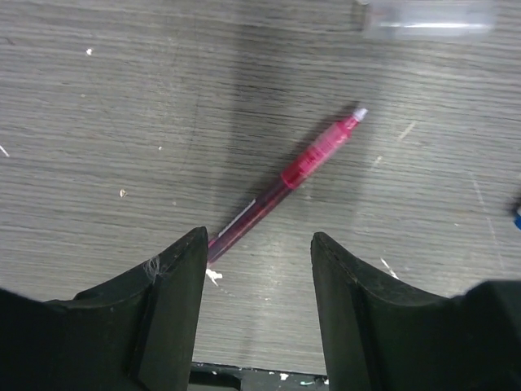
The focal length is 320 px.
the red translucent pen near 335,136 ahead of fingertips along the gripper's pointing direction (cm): 2.1
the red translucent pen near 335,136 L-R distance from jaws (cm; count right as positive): 3.3
